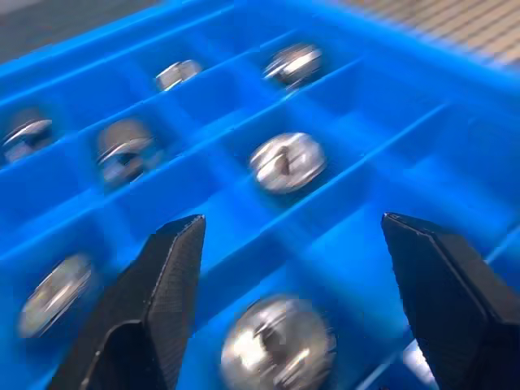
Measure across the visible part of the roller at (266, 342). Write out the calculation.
Physical size: about 3.8 cm
Edges: (223, 342), (335, 342)
Size in the image = 335 - 223 = 112 px
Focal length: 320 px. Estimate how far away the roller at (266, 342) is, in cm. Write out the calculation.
Depth = focal length * physical size / size in the image = 320 * 3.8 / 112 = 10.9 cm
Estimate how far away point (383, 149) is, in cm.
14.0
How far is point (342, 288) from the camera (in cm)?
13.3
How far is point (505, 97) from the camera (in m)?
0.128
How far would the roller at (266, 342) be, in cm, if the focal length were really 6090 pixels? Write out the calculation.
Depth = focal length * physical size / size in the image = 6090 * 3.8 / 112 = 206.6 cm
